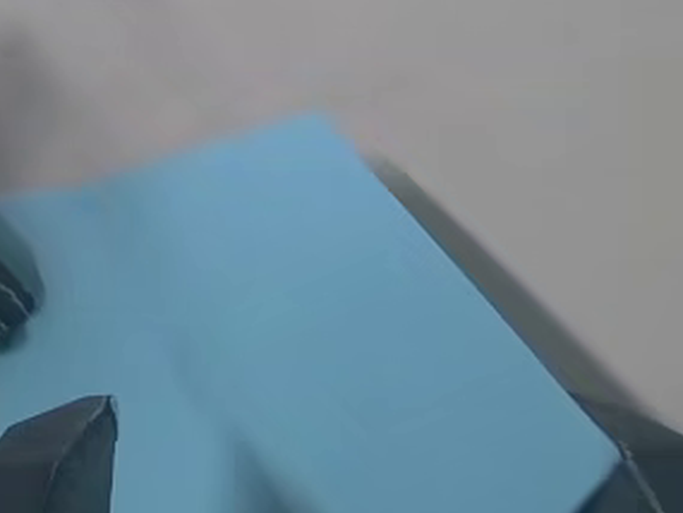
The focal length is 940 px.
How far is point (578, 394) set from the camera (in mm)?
103

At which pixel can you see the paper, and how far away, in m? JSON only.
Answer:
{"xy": [283, 401], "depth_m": 0.112}

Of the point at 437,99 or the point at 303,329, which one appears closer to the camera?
the point at 303,329

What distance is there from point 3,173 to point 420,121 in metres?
0.093

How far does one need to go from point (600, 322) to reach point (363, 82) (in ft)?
0.188

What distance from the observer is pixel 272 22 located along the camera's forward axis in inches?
6.62

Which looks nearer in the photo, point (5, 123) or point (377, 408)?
point (377, 408)

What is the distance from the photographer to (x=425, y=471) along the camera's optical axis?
97mm

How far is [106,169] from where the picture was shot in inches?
6.70

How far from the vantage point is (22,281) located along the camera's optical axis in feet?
0.540

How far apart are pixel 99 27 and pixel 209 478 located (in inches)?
4.61

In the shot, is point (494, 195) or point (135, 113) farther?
point (135, 113)

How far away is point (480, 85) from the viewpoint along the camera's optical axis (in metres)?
0.139

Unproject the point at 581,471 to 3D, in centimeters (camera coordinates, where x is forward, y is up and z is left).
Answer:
(8.7, -2.0, -2.2)

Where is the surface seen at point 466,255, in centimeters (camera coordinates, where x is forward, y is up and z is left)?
(12.3, 0.0, -1.6)

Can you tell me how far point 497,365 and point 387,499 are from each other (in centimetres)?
1.9

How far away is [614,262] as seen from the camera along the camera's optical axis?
0.116 meters

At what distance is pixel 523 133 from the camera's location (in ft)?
0.431
